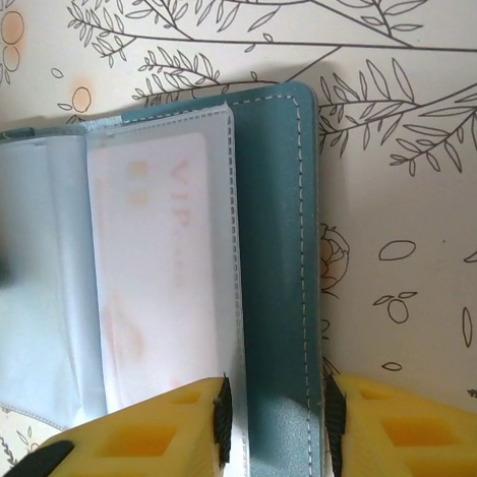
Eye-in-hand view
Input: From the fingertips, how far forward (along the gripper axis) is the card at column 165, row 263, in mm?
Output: Approximately 23mm.
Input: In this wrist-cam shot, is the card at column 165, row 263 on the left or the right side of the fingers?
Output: Confirmed: left.
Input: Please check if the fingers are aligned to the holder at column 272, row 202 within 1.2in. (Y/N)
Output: N
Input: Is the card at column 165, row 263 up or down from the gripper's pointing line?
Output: In the gripper frame, pointing straight at the card at column 165, row 263 requires the gripper to move up.
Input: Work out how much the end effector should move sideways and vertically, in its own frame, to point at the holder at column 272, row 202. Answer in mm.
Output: It's 2mm left and 41mm up in the gripper's frame.
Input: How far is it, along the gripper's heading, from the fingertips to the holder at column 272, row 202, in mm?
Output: The holder at column 272, row 202: 18mm.
